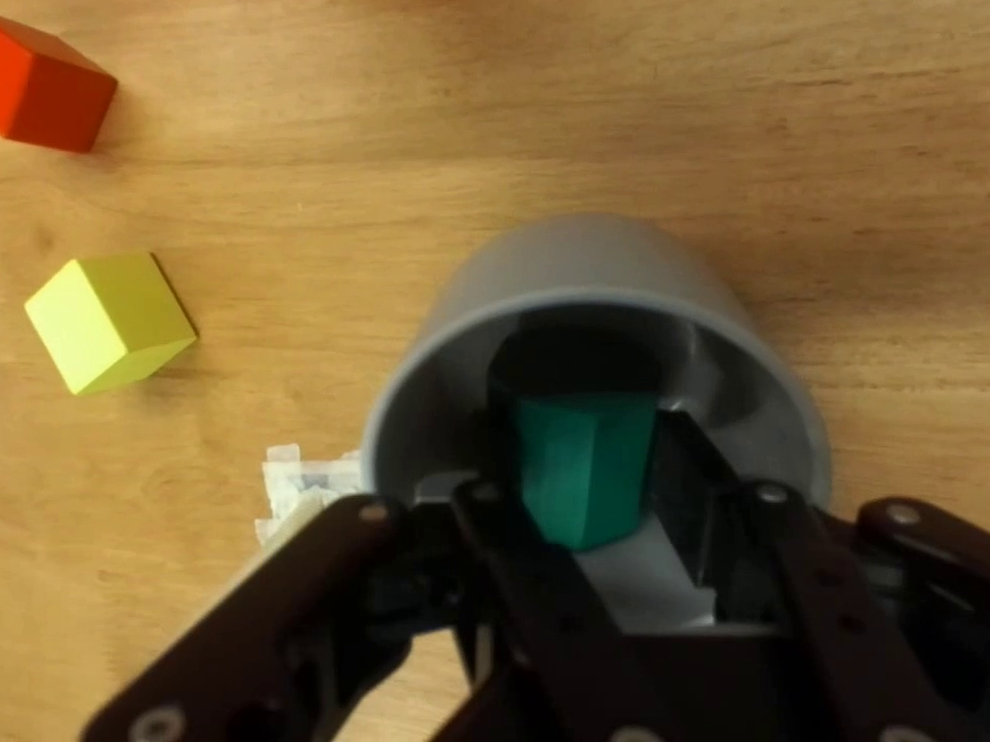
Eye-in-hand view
Query: If the green block located at (584,474) and the red block located at (28,88) were lined up directly in front of the lens without changing how far each is from it, which would be at least partly hidden, the green block located at (584,474) or the red block located at (28,88)?
Result: the red block
Query: Would you need to subtract from the yellow block located at (110,325)'s x-coordinate to reach the centre's x?
Result: no
Query: If an editor dragged the two together until they overlapped, respecting occlusion by depth, which of the yellow block located at (110,325) or the green block located at (584,474) would stay fully visible?
Result: the green block
Query: Which way should the camera turn, right or left, for the red block located at (28,88) to leave the frame before whatever is at the centre of the current view does?
Result: right
Query: If this image were projected onto a thin translucent screen, which side of the green block located at (584,474) would the yellow block located at (110,325) seem to be on, right or left, to someone standing behind the screen?
Result: right
Query: If you stood facing the lens, would the red block located at (28,88) be on your right compared to the green block located at (584,474)?
Result: yes
